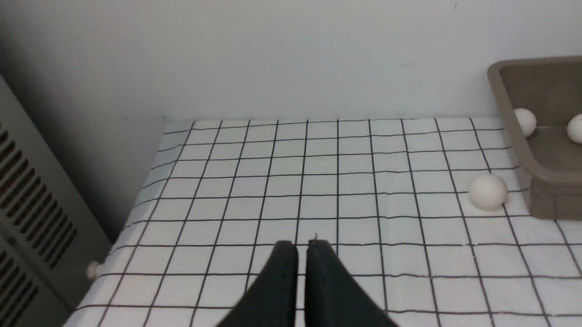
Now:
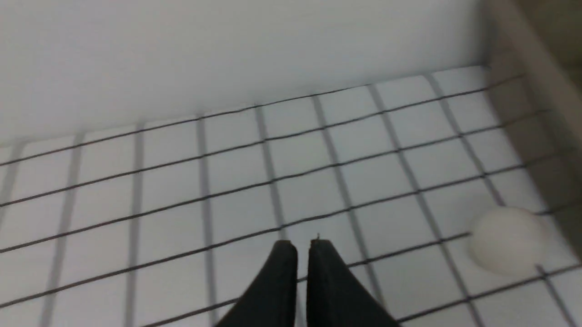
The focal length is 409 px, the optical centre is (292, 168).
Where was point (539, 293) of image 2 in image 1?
[501, 219]
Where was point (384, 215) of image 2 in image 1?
[427, 177]
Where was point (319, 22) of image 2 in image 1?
[411, 78]
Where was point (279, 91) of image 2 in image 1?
[382, 114]
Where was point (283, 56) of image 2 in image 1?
[388, 94]
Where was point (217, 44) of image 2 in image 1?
[355, 83]
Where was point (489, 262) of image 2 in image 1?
[478, 204]
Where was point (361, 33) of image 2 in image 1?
[433, 87]
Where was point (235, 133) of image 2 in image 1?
[354, 131]
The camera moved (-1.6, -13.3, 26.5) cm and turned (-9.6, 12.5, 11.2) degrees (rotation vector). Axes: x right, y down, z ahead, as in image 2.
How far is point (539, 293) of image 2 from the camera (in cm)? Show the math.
Match in image 1: (501, 219)
Lens distortion: small
Without the rotation = (501, 219) rotated by (9.6, -12.5, -11.2) degrees = (398, 119)
Parallax in y = 119 - 293 = -174 px
Pixels from centre = 119 - 168 = -49 px
Depth = (focal length × move down - pixels from centre × move ahead) / parallax = (409 × (-13.3) - (-49) × 26.5) / (-174) = (-5439.7 - (-1298.5)) / (-174) = -4141.2 / (-174) = 23.8 cm
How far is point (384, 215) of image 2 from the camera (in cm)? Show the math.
Match in image 1: (427, 177)
Lens distortion: small
Without the rotation = (427, 177) rotated by (9.6, -12.5, -11.2) degrees = (328, 92)
Parallax in y = 92 - 215 = -123 px
Pixels from centre = 92 - 168 = -76 px
Depth = (focal length × move down - pixels from centre × move ahead) / parallax = (409 × (-13.3) - (-76) × 26.5) / (-123) = (-5439.7 - (-2014)) / (-123) = -3425.7 / (-123) = 27.9 cm
